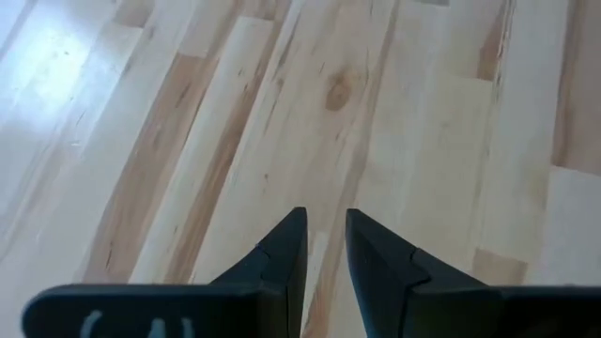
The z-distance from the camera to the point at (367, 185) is 0.219 metres.
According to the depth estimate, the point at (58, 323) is 0.035 metres from the camera.
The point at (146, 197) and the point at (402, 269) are 0.226 metres apart.
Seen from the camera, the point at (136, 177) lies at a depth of 0.243 metres.
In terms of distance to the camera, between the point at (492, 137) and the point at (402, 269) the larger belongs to the point at (492, 137).
